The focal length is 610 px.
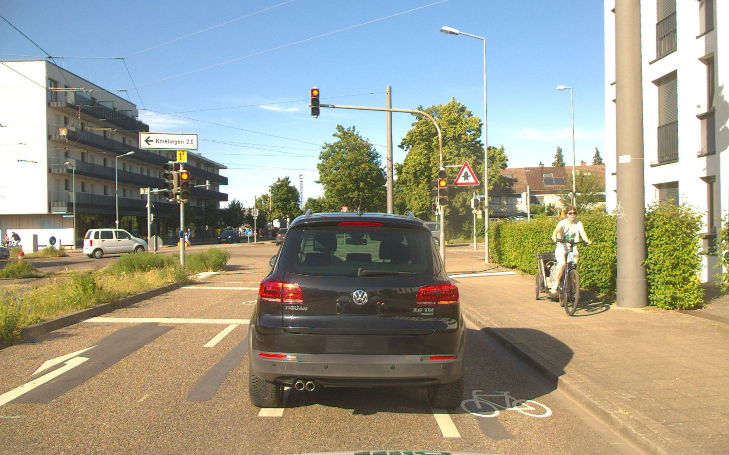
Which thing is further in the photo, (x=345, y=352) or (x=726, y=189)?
(x=726, y=189)

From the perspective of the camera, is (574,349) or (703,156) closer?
(574,349)

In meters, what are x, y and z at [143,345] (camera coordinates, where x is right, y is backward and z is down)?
(-2.93, -7.92, 1.51)

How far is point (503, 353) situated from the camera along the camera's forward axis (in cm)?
776

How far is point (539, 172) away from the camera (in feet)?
250

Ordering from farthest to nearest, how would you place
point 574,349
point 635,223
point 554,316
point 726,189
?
point 726,189 → point 635,223 → point 554,316 → point 574,349

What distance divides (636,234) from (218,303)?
807 centimetres

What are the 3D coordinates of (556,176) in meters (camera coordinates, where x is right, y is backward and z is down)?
(22.67, -74.62, -5.54)

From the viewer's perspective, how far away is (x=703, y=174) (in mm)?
15269

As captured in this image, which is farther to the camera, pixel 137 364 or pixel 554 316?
pixel 554 316

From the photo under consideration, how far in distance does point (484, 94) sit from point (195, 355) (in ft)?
60.9

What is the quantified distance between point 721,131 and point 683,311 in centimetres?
658

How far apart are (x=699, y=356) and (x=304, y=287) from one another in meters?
4.65

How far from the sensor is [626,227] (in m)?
10.8

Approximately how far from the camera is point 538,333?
8.54 meters

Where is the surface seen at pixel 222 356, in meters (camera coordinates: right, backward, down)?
(-1.77, -7.33, 1.52)

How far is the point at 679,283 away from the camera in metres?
10.6

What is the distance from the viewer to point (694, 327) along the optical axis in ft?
27.9

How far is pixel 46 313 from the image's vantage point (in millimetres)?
9848

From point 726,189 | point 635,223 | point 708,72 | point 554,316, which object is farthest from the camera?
point 708,72

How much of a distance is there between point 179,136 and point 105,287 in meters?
8.40

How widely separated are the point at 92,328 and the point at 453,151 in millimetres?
42377

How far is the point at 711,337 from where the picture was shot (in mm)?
7756
